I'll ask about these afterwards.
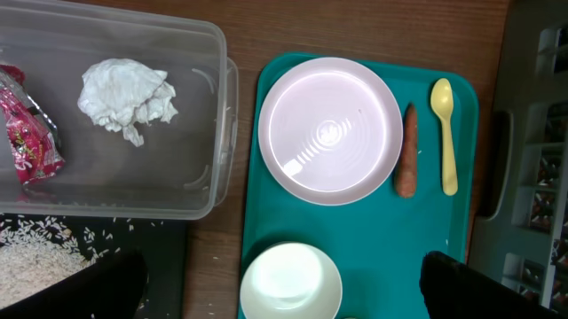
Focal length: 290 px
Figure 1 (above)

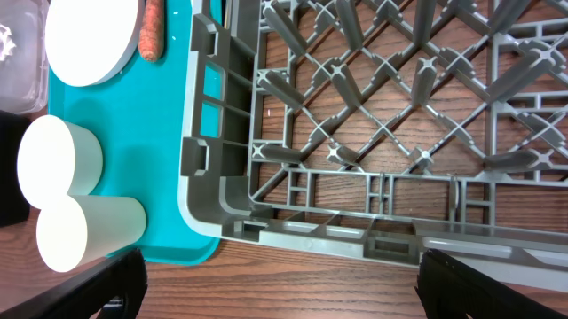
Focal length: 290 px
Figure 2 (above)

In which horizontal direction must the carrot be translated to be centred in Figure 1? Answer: left
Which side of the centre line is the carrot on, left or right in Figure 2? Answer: left
